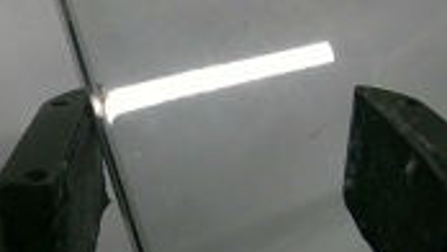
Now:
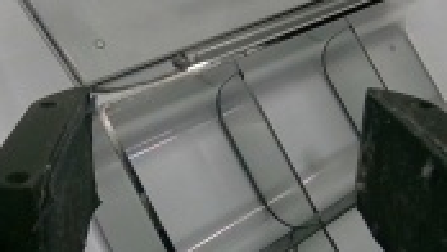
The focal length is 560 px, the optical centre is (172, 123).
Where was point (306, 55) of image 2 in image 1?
out of view
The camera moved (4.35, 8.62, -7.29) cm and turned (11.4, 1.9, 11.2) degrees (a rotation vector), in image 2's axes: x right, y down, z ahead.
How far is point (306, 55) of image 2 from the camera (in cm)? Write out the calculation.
Same point in image 1: out of view, so can't triangulate
Estimated depth ~ 23.8 cm
